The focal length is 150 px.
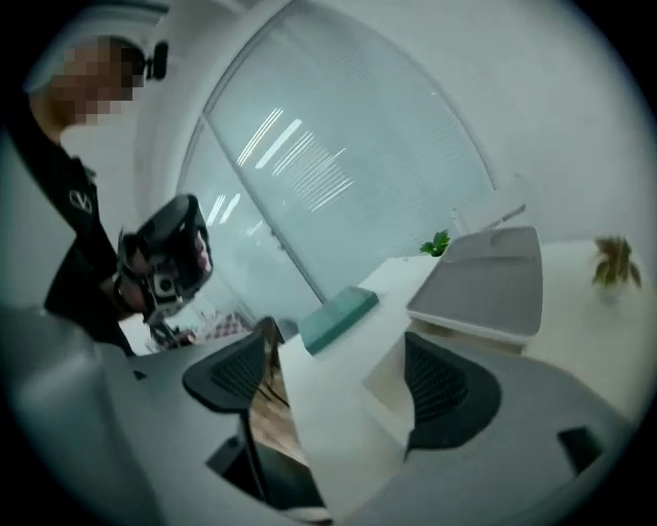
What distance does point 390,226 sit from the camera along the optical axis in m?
0.670

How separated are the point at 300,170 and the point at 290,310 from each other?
3.384 feet

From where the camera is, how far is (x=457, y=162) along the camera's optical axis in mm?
447

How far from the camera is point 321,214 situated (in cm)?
77.8

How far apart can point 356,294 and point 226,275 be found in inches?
60.23

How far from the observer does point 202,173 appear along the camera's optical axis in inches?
38.21

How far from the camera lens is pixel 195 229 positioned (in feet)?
0.488

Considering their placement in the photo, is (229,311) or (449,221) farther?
(229,311)

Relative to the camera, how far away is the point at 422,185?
1.785ft

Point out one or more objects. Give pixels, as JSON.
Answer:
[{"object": "box", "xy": [388, 382]}]

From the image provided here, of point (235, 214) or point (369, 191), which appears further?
point (235, 214)

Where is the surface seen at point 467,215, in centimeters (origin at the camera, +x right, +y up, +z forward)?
(51.6, 17.6, 46.4)

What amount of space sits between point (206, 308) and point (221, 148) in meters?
1.957

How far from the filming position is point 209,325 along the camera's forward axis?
171.2 cm

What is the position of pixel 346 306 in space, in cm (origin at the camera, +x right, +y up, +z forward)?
(4.6, -14.1, 46.9)

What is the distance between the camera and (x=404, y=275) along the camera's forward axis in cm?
50.7

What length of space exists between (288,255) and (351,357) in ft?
2.516
